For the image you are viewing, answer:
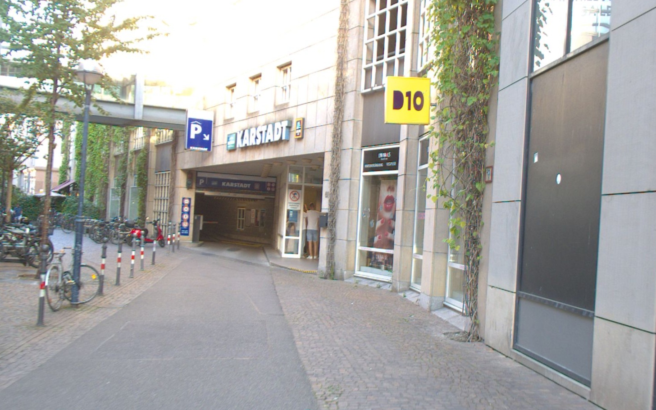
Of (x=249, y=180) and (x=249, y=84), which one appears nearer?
(x=249, y=84)

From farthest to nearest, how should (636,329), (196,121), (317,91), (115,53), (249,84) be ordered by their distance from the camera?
(196,121)
(249,84)
(317,91)
(115,53)
(636,329)

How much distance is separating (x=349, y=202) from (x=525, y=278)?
10555mm

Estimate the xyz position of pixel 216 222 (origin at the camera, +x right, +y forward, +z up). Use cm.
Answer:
(-654, 4279, -100)

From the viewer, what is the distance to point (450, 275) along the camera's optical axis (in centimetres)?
1276

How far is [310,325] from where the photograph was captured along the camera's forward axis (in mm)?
10164

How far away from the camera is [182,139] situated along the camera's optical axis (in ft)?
105

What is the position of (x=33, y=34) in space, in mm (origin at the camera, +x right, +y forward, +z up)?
(-6144, 15303, 3377)

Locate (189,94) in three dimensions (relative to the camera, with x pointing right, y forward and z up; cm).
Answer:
(-597, 3158, 453)

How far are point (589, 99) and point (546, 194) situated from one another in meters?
1.20

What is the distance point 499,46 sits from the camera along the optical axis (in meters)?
9.75

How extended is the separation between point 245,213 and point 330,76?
65.3 feet

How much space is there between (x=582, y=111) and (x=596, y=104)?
0.28 metres

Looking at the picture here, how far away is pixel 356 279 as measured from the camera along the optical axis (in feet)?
59.1

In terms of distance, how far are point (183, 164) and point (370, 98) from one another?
50.4 feet

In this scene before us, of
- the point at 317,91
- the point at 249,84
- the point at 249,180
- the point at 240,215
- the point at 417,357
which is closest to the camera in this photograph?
the point at 417,357

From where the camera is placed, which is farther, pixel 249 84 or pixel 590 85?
pixel 249 84

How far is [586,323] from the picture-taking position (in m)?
6.62

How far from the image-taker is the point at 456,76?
10.00 meters

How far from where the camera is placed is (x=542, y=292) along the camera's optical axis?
7557 mm

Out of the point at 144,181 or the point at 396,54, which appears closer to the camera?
the point at 396,54

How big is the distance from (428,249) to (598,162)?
6.84 meters

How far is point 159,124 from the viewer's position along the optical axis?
31299 mm
